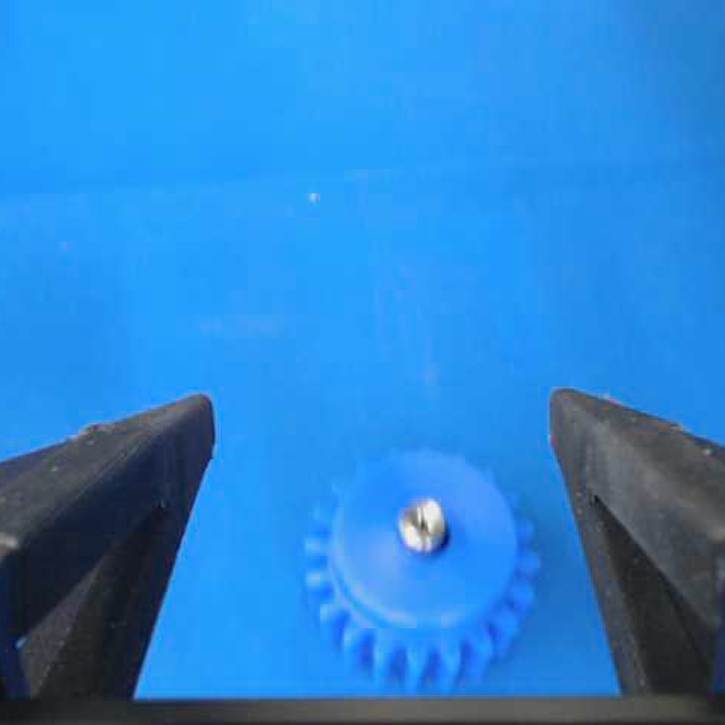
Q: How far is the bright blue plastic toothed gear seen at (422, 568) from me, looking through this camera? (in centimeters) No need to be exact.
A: 25
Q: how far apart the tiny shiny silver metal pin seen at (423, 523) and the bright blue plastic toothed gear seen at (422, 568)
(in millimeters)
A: 11
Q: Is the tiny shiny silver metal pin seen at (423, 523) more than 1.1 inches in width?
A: no
